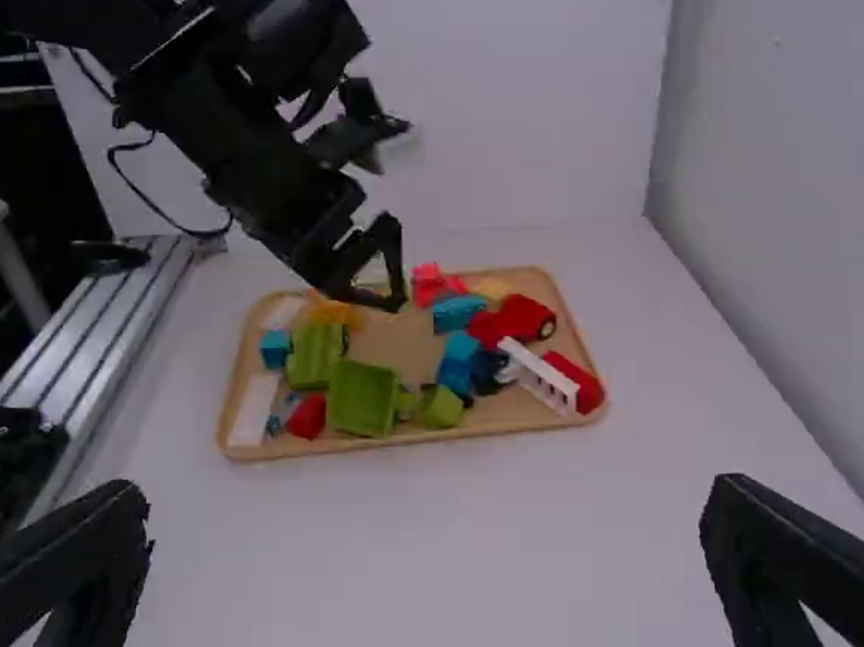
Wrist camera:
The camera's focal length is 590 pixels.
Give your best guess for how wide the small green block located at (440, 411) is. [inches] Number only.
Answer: 1.7
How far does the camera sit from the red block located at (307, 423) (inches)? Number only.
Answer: 21.6
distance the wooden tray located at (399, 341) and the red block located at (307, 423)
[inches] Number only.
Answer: 6.3
